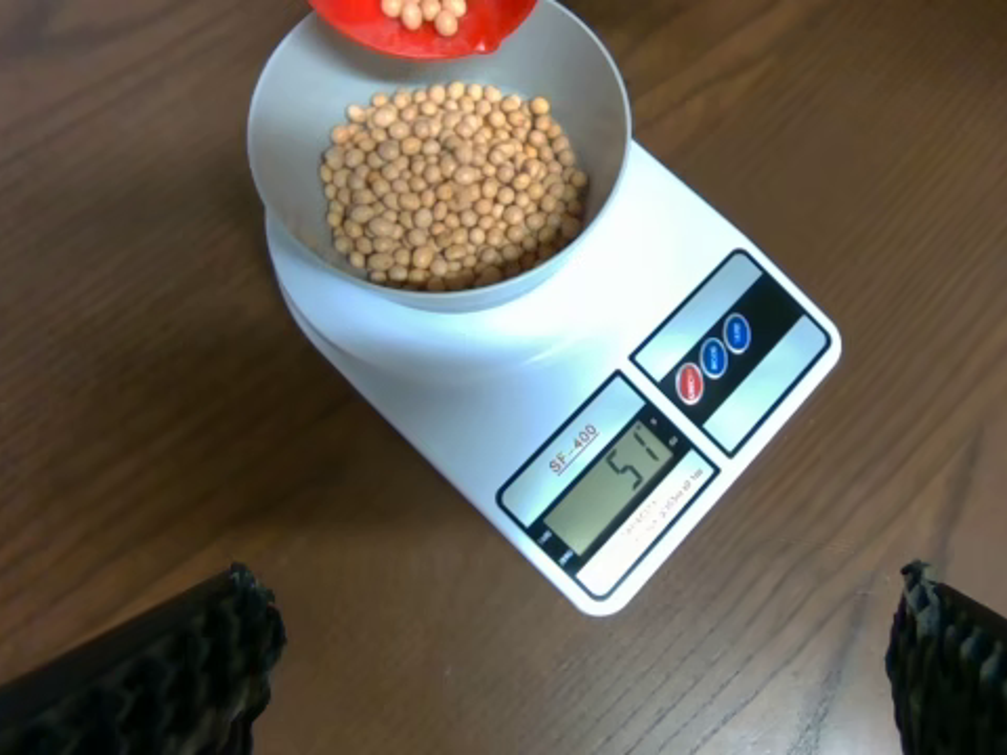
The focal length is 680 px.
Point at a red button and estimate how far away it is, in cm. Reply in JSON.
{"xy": [691, 376], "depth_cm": 26.6}
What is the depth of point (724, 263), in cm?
27.8
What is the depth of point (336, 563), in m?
0.26
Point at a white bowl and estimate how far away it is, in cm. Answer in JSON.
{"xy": [326, 74], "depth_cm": 23.3}
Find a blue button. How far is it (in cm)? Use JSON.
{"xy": [737, 326], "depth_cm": 27.3}
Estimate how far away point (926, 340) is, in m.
0.30
